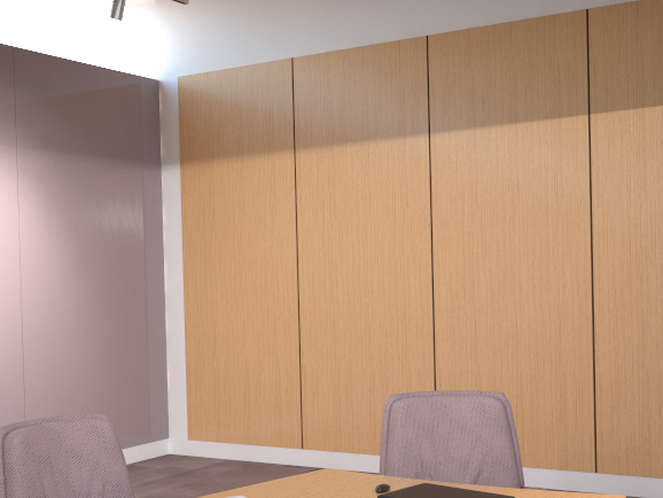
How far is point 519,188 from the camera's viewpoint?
674 cm

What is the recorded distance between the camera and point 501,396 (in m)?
3.92

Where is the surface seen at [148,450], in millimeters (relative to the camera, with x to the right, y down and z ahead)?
(-1454, 1600, 7953)

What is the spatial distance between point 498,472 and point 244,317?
13.9 feet

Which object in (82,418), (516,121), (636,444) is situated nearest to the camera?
(82,418)

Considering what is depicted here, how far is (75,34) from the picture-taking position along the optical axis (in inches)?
311

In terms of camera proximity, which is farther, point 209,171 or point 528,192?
point 209,171

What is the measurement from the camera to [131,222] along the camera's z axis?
7891mm

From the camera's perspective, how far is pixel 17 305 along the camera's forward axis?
269 inches

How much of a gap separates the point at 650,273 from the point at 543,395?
1030 millimetres

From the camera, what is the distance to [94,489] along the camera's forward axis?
3.37m

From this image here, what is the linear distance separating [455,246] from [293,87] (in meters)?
1.76

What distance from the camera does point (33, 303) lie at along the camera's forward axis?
696cm

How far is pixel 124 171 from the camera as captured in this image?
785 cm

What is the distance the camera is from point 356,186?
7339mm

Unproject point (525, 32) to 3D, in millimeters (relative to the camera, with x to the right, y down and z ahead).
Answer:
(1249, -1392, 6737)

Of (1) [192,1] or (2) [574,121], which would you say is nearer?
(2) [574,121]

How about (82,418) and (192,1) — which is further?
(192,1)

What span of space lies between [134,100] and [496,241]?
3092 mm

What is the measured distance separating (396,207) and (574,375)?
1674 mm

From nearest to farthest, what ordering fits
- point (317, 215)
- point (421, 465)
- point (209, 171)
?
point (421, 465) < point (317, 215) < point (209, 171)

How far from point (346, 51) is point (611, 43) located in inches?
73.6

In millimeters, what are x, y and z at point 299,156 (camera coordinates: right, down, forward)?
(-237, -681, 7575)
